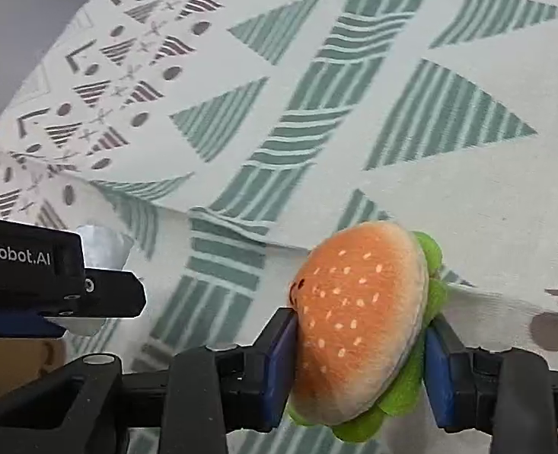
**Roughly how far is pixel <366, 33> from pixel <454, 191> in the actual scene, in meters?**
about 0.143 meters

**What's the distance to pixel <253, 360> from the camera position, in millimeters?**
about 105 millimeters

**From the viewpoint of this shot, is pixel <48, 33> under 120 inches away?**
yes

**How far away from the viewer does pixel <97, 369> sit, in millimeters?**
about 91 millimeters

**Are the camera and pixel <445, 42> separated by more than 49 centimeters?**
no

